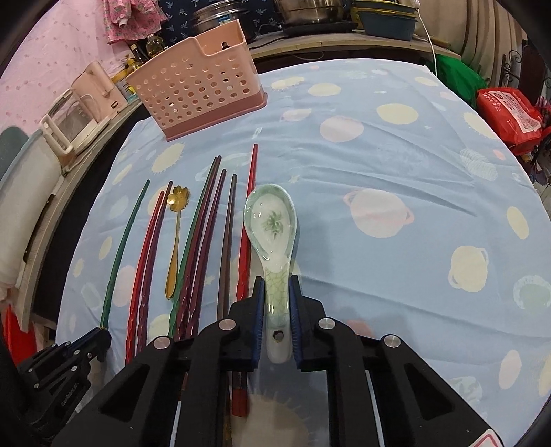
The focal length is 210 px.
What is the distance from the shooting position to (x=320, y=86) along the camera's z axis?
0.889ft

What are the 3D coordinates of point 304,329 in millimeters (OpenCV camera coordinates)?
(11, 38, 76)

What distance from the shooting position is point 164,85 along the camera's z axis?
22.3 centimetres

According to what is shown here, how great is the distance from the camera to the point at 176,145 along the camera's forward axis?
28.7 centimetres

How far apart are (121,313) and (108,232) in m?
0.137

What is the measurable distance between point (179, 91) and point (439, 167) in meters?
0.333

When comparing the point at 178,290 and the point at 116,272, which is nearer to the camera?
the point at 178,290

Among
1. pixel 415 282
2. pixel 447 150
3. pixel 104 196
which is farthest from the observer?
pixel 104 196

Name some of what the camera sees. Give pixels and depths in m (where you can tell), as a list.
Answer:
- white ceramic spoon [271, 220]: 0.151 m
- red bag [509, 113]

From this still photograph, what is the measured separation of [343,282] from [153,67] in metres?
0.343

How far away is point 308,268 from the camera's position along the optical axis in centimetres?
13.5

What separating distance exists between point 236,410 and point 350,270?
0.374 ft

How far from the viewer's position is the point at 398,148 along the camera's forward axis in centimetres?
16.6

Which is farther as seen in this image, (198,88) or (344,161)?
(198,88)

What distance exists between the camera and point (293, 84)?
297 millimetres

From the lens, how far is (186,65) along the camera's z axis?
0.202 m

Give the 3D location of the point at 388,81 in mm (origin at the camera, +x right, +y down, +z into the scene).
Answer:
(180, -241, 245)

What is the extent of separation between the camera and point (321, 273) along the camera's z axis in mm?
130
